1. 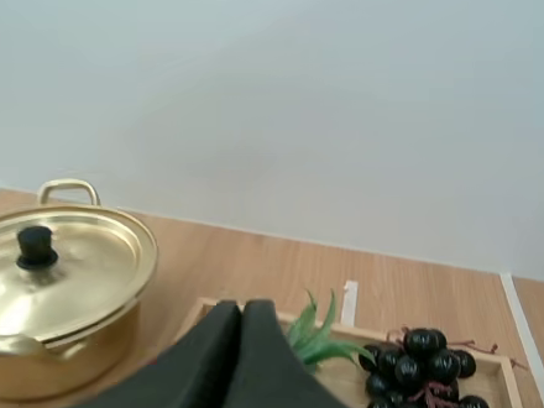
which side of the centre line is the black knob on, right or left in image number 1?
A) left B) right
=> A
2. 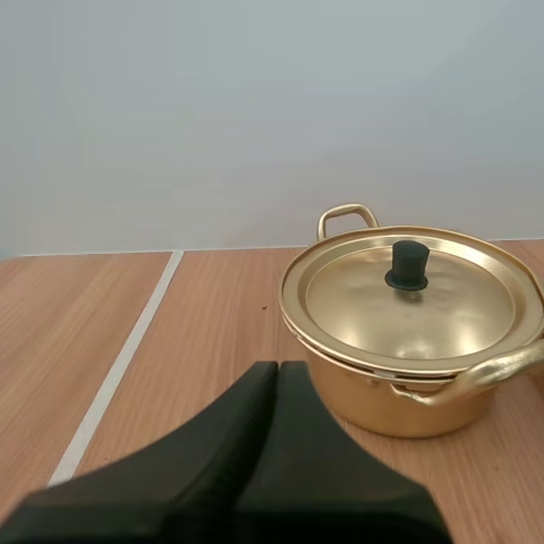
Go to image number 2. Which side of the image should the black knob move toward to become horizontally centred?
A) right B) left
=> B
